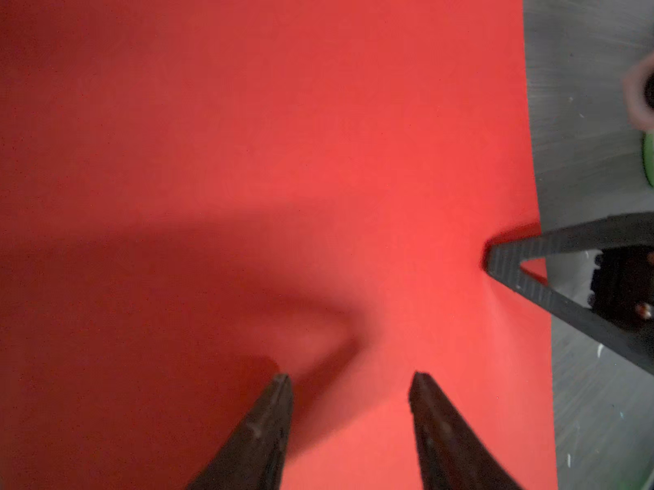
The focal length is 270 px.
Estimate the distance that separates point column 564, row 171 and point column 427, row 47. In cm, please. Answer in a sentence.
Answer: The straight-line distance between point column 564, row 171 and point column 427, row 47 is 13.9 centimeters.
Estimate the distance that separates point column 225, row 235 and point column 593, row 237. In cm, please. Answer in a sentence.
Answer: The straight-line distance between point column 225, row 235 and point column 593, row 237 is 14.7 centimeters.
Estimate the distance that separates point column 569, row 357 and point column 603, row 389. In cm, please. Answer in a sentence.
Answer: The straight-line distance between point column 569, row 357 and point column 603, row 389 is 6.4 centimeters.
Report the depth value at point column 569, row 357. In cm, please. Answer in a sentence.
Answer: From where the picture was taken, point column 569, row 357 is about 18.4 centimeters away.
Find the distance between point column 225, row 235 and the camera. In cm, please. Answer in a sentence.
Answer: Point column 225, row 235 appears at a camera distance of 8.9 centimeters.
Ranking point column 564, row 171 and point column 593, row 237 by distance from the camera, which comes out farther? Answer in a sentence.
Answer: In terms of distance to the camera, between point column 564, row 171 and point column 593, row 237 the larger belongs to point column 564, row 171.
